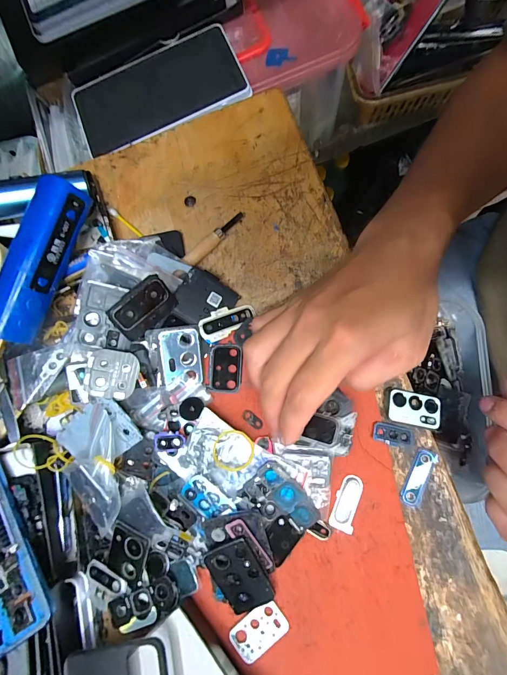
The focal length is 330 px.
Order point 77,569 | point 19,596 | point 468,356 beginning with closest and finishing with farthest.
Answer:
point 19,596
point 77,569
point 468,356

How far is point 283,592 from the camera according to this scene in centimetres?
22.4

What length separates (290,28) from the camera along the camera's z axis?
0.353 metres

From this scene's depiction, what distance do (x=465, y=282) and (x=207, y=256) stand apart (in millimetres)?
266

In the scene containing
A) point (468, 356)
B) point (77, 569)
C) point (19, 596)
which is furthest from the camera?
point (468, 356)

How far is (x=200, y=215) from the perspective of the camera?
29.1 cm

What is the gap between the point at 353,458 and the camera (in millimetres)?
236

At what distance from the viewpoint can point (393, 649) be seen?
214 millimetres

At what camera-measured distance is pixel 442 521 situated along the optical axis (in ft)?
0.741

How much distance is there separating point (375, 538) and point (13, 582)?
239 mm

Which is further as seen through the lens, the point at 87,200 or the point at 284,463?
the point at 87,200

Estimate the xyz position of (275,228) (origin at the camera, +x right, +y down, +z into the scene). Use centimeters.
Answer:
(1.9, -9.5, 28.1)

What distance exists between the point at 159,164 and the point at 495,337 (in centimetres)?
36.7

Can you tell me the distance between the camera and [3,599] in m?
0.206

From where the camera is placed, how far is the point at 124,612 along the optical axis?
22.4 centimetres

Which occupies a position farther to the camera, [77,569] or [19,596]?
[77,569]

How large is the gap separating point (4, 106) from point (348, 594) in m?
0.690

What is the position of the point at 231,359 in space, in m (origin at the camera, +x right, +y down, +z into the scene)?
(-0.018, 0.017, 0.260)

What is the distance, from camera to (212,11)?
33.3 centimetres

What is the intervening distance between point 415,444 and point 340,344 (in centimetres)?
11.4

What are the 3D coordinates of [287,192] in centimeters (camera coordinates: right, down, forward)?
(3.0, -12.7, 28.5)

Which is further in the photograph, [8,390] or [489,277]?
[489,277]

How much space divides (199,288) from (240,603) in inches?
9.04
